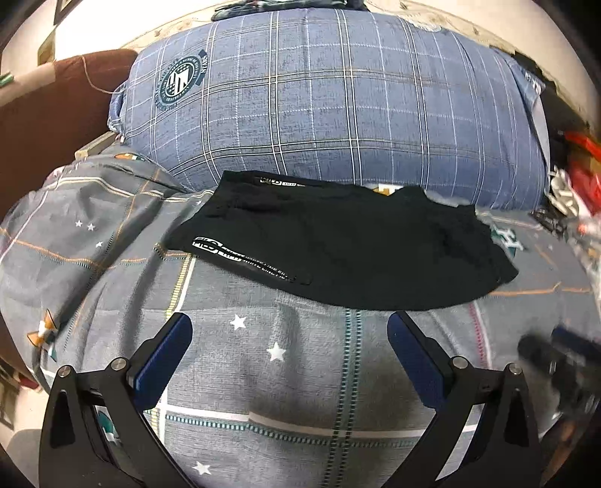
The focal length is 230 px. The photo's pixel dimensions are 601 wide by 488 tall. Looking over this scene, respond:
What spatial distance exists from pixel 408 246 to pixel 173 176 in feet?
1.696

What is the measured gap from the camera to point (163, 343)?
0.077 m

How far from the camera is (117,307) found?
233mm

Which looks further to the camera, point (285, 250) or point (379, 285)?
point (285, 250)

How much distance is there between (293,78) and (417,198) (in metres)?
0.335

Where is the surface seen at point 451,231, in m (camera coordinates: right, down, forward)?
(0.216, -0.020, 0.255)

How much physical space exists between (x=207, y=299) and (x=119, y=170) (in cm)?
41.2

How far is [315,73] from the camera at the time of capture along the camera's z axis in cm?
37.2

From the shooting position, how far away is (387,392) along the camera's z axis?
6.00 inches

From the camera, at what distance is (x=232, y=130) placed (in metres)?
0.435

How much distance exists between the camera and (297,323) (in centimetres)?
20.6

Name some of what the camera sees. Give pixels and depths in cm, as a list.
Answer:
- grey patterned bedspread (301, 375): 17.1 cm
- big blue plaid pillow (331, 105): 39.4 cm

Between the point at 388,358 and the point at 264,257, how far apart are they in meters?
0.167

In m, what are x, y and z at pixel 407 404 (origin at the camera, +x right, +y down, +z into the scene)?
(0.097, 0.131, 0.140)

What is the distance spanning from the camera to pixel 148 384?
61 millimetres

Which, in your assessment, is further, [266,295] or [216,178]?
[216,178]

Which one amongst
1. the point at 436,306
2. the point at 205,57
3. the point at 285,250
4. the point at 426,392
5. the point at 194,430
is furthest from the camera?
the point at 205,57

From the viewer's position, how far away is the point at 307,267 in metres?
0.252
